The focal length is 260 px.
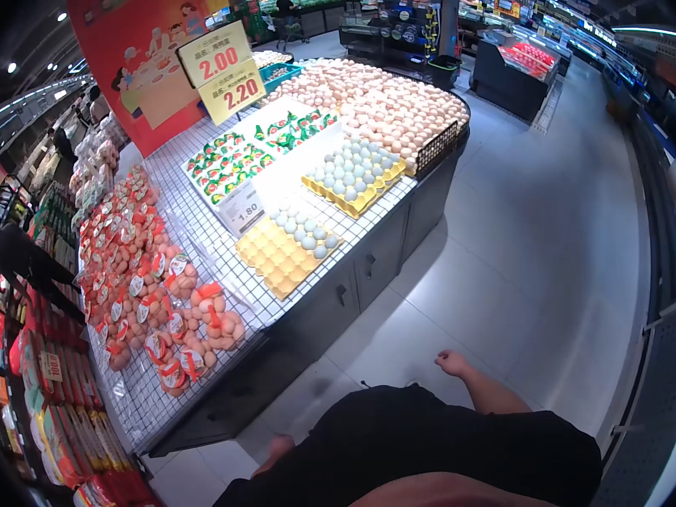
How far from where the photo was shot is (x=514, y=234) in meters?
1.808

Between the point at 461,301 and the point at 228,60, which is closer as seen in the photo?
the point at 228,60

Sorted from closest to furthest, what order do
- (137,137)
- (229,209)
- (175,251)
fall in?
1. (229,209)
2. (175,251)
3. (137,137)

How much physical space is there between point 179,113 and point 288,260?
1.651m

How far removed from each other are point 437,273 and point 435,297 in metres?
0.182

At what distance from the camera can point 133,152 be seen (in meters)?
1.714

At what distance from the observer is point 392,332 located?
5.211 feet

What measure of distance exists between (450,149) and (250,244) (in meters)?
1.035

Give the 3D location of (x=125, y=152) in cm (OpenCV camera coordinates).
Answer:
(-205.5, -96.9, 172.7)

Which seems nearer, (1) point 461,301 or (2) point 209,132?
(2) point 209,132

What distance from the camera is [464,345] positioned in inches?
59.57

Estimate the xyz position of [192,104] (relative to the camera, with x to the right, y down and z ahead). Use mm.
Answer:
(-1120, -1129, 1520)

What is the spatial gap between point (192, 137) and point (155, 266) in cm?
111.1

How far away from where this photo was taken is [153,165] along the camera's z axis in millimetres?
1406

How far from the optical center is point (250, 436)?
1.386m

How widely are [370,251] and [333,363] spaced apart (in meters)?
0.851

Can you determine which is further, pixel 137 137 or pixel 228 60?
pixel 137 137

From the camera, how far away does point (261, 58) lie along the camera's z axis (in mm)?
2011

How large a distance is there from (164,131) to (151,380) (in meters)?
1.717

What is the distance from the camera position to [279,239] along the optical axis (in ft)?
2.857

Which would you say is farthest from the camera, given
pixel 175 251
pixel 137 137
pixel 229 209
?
pixel 137 137

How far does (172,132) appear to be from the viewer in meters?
1.565

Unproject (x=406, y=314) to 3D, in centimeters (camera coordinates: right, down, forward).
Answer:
(44.6, 40.0, 162.7)
